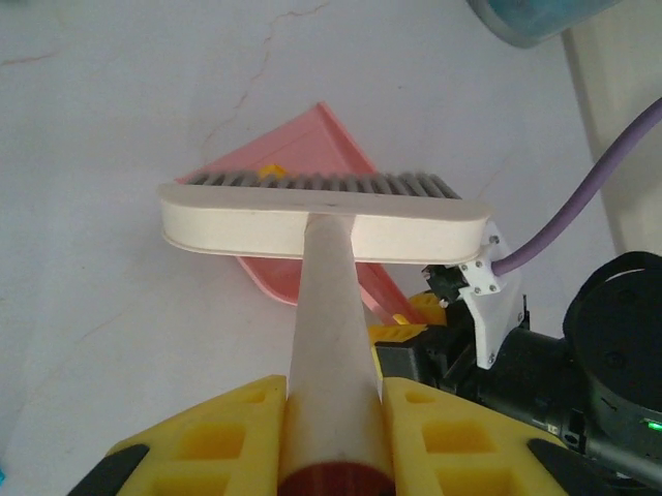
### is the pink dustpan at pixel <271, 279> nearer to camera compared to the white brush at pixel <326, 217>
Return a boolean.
false

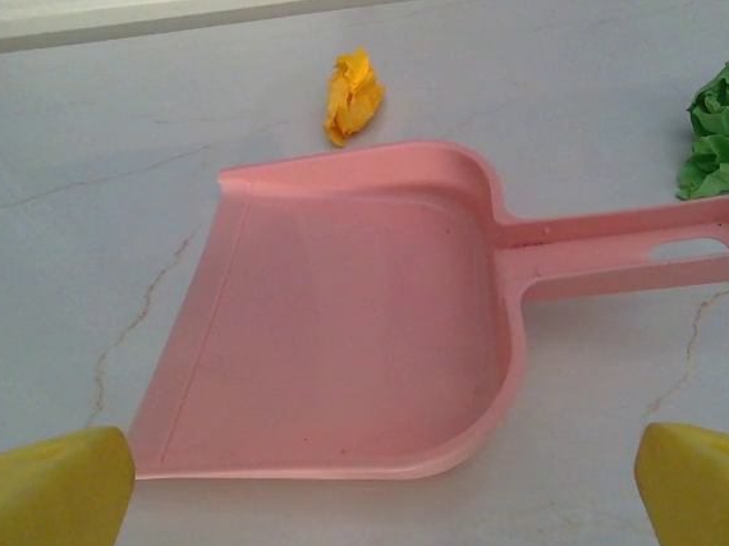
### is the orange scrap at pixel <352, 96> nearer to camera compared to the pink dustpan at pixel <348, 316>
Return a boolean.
false

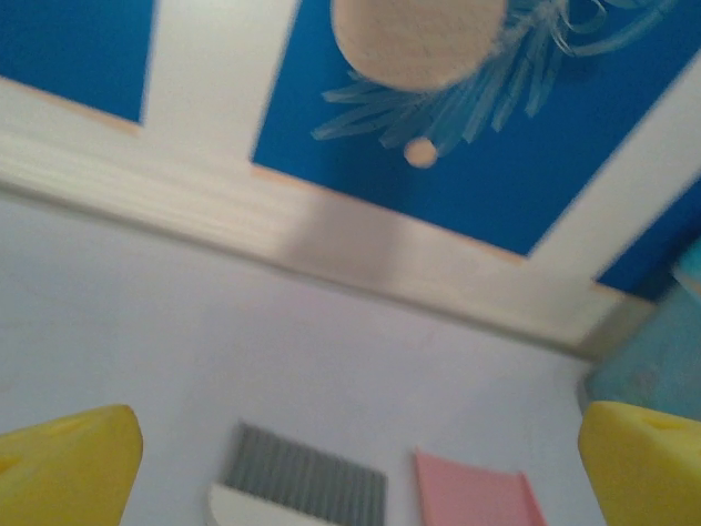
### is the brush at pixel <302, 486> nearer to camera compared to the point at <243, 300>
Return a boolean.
true

